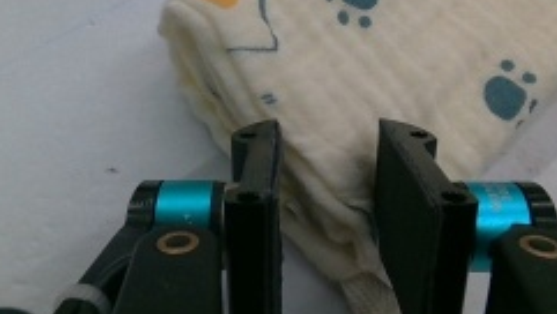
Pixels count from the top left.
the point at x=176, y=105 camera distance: 12.6 cm
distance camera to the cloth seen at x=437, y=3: 12.3 cm
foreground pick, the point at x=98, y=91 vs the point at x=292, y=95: The point at x=292, y=95
